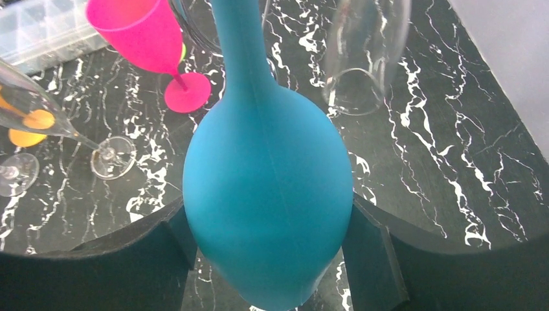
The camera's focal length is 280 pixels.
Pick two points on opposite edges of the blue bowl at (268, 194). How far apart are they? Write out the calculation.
True size ≈ 5.8 cm
Edge pixels: (190, 143), (351, 170)
Apparent size = √((351 − 190)² + (170 − 143)²) = 163 px
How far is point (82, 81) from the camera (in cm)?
47.6
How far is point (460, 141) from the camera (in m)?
0.365
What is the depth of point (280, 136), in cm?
8.1
